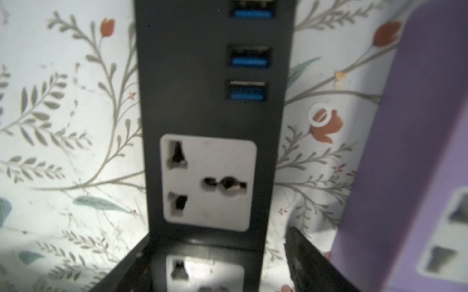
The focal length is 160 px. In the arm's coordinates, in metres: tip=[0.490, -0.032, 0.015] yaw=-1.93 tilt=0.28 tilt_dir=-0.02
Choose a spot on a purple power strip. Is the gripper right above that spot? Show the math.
Purple power strip: pixel (405, 151)
Where the gripper would land: (228, 233)
Error right in the picture ~ 0.070 m
Error up in the picture ~ 0.053 m
Picture right, in the arm's axes = (cos(yaw), sin(yaw)) = (cos(-1.93), sin(-1.93)) = (-0.352, -0.936)
Picture up, in the arm's axes = (-sin(yaw), cos(yaw)) = (0.936, -0.352)
Move = error right * picture right + error up * picture up = 0.070 * (-0.352, -0.936) + 0.053 * (0.936, -0.352) = (0.025, -0.084) m
Goal = tip + move = (0.490, -0.032) + (0.025, -0.084) = (0.515, -0.116) m
Distance to move = sqrt(0.025**2 + (-0.084)**2) = 0.088 m
Lined up (within 0.02 m)? 0.088 >= 0.02, so no
